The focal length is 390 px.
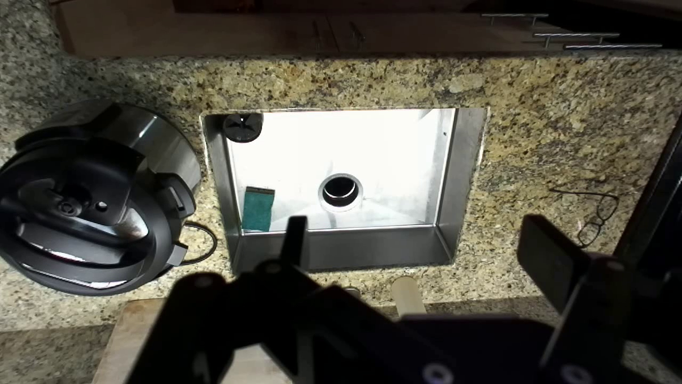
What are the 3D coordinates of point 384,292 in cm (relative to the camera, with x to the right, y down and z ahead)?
(10.0, 24.3, 95.1)

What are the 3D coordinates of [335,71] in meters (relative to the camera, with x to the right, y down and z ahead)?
(-0.012, -0.197, 0.633)

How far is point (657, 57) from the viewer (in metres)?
0.694

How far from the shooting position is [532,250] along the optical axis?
0.489 ft

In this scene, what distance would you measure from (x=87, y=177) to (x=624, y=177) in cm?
96.2

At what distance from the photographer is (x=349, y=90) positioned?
0.654 m

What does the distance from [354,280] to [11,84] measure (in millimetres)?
718

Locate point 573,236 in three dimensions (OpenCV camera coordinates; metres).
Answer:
(0.531, 0.101, 0.904)

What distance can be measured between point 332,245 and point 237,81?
496mm

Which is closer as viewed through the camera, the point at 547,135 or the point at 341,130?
the point at 547,135

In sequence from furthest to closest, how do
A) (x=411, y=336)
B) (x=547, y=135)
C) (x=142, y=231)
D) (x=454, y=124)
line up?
(x=454, y=124) → (x=547, y=135) → (x=142, y=231) → (x=411, y=336)

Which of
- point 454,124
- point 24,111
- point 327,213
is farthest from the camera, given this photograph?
point 327,213

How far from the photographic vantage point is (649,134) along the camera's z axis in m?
0.775

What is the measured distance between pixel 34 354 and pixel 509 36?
4.091 feet

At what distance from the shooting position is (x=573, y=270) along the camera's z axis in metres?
0.125

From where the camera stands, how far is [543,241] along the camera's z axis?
0.140 metres

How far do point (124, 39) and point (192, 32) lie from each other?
0.147m

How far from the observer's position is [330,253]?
3.145ft

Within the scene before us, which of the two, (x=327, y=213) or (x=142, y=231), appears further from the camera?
(x=327, y=213)

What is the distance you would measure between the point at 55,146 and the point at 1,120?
0.248 meters

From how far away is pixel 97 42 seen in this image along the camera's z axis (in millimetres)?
620

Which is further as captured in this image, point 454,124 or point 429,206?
point 429,206

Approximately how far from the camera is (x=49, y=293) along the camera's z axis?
841 mm
